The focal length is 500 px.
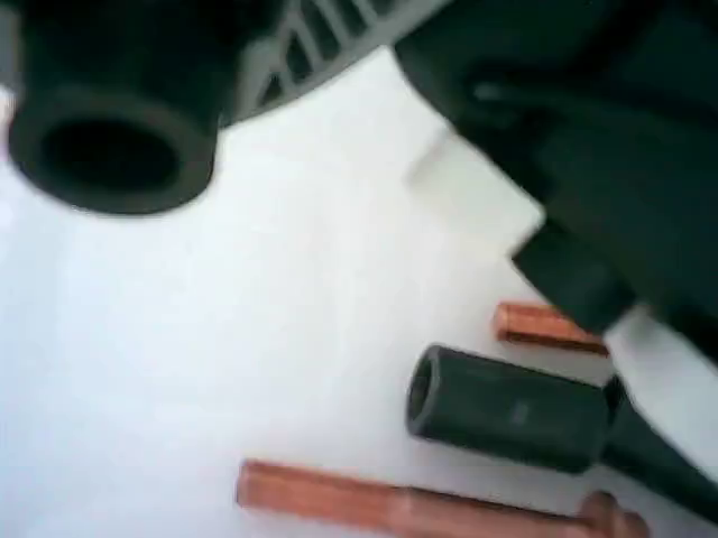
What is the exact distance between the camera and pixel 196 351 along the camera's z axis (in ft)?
0.811

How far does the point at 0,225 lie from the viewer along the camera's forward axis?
0.231 metres

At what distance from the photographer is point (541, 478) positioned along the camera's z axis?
25.8 cm

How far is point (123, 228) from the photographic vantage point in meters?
0.231

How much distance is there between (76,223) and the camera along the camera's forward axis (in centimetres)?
23.1

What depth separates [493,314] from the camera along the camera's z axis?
23.9 cm

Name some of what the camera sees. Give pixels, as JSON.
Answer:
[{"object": "loose copper bolt", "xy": [415, 503]}, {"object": "black cylindrical sleeve", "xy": [106, 140]}]

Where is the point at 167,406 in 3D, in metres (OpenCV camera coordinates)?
(-0.102, 0.069, 0.256)

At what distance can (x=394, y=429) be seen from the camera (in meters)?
0.255

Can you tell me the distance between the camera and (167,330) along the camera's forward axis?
24.4 cm
